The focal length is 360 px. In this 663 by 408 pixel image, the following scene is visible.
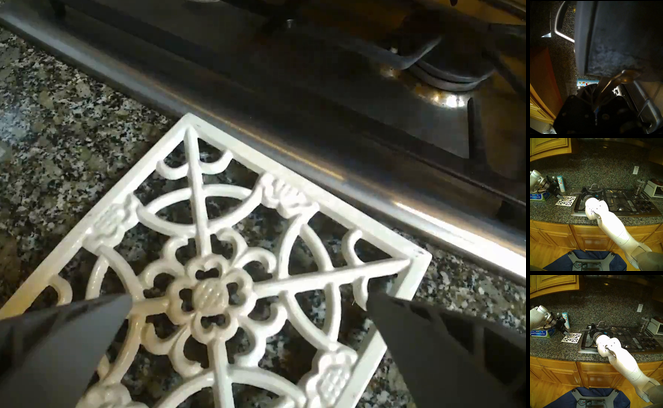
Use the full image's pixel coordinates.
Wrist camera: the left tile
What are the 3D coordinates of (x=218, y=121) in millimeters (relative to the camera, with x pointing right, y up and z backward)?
(-30, 57, -246)

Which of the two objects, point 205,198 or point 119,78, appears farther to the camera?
point 119,78

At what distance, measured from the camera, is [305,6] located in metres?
0.280

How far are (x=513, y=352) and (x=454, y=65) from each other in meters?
0.254

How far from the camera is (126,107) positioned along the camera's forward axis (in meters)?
0.256

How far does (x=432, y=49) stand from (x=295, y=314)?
225 mm

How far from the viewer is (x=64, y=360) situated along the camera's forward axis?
0.081 metres

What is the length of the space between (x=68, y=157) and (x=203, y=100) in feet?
0.334

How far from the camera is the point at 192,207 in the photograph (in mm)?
202

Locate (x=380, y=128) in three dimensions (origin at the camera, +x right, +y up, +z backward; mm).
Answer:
(72, 45, -217)

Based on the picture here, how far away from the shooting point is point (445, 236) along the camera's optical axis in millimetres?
216

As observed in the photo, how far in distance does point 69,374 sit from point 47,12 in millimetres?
342

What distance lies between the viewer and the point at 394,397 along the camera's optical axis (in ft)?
0.589

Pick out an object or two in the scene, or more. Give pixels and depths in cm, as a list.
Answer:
- trivet (220, 296): 18.1 cm

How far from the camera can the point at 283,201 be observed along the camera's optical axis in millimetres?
205

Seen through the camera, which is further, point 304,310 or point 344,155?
point 344,155

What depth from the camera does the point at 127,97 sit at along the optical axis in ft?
0.854

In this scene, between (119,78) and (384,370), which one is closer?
(384,370)
